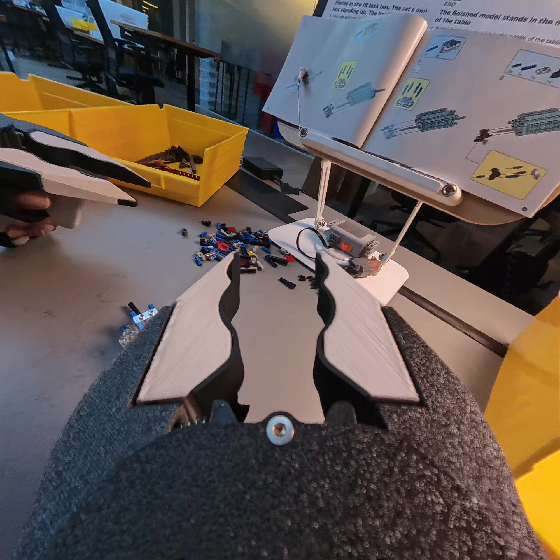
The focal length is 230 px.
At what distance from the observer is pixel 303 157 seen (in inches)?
157.09

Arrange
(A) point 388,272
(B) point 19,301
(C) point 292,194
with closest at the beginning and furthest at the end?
(B) point 19,301, (A) point 388,272, (C) point 292,194

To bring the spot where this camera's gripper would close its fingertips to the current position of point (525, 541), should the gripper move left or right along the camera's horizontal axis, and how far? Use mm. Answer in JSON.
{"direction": "right", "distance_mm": 43}

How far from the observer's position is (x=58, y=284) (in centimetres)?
24.1

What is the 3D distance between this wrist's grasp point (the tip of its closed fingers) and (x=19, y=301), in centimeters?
25.2

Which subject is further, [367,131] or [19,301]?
[367,131]

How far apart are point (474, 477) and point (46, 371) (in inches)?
10.16

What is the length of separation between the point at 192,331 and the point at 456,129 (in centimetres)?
31.0

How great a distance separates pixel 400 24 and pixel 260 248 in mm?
299

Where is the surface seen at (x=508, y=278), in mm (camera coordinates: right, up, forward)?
(1274, 6, 1310)

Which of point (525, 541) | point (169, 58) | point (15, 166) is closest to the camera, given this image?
point (525, 541)

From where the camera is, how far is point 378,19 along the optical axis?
0.260 metres

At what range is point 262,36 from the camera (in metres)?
3.967

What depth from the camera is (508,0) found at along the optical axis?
0.717 ft

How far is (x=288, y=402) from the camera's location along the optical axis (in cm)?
20.4

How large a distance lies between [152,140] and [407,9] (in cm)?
52.3

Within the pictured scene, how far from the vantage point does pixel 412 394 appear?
0.063 metres

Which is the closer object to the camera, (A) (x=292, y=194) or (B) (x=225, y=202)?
(B) (x=225, y=202)

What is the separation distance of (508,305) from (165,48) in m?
4.032

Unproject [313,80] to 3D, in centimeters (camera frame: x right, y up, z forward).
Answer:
(4.6, 26.7, 31.5)

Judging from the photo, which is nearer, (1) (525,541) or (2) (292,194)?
(1) (525,541)

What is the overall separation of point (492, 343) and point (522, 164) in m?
0.235

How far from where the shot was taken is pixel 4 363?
0.584ft

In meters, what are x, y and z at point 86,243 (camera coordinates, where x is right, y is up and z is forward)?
(-0.243, 0.046, 0.296)

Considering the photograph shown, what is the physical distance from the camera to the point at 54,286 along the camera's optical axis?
238 mm

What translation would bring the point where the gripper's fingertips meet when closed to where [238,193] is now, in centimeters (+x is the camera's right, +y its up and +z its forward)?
(-9.3, 17.8, 37.1)

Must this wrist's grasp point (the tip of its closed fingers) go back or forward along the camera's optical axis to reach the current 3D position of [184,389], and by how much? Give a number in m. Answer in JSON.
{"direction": "back", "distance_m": 0.089}
